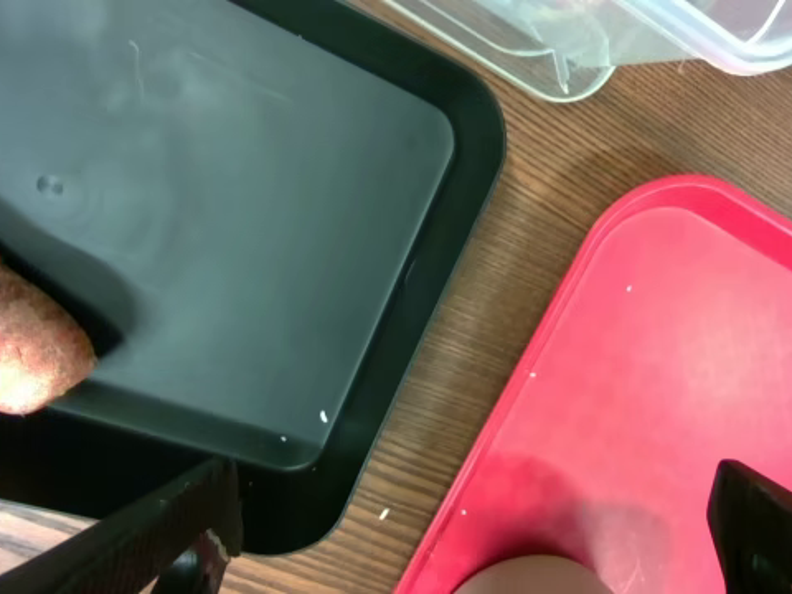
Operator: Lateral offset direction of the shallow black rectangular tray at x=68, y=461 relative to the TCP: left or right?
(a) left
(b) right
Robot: (a) left
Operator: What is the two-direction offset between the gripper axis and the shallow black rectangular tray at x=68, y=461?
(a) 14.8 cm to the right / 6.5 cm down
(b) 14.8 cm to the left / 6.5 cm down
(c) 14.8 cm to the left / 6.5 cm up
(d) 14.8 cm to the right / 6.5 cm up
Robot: (b) 14.8 cm to the left / 6.5 cm down
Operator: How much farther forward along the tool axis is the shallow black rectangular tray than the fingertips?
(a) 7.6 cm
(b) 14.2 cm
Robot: (a) 7.6 cm
